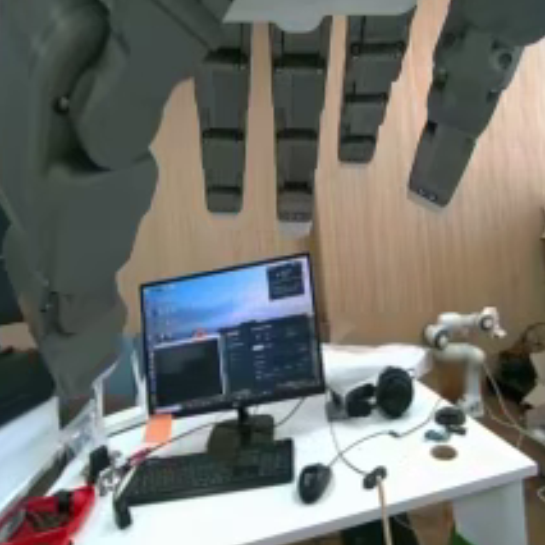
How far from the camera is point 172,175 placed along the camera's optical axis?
2695 mm

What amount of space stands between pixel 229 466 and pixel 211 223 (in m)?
1.96

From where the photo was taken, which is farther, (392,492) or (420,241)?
(420,241)

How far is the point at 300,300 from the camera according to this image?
41.60 inches

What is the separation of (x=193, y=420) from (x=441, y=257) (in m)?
2.29

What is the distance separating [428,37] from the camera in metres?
2.79

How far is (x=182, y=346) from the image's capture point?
42.09 inches

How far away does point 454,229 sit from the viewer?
2794mm

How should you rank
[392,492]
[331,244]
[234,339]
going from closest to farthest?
[392,492], [234,339], [331,244]

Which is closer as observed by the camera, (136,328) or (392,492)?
(392,492)

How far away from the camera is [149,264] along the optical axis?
2.69m

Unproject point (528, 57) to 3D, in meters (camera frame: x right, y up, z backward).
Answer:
(2.165, 1.371, -2.904)

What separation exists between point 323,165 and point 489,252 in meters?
1.51

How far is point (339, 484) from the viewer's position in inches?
31.10

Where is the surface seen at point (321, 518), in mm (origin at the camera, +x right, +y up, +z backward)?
(99, -376, -708)

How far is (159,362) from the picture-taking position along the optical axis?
106.9 cm

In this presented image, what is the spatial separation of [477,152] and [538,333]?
123.5cm

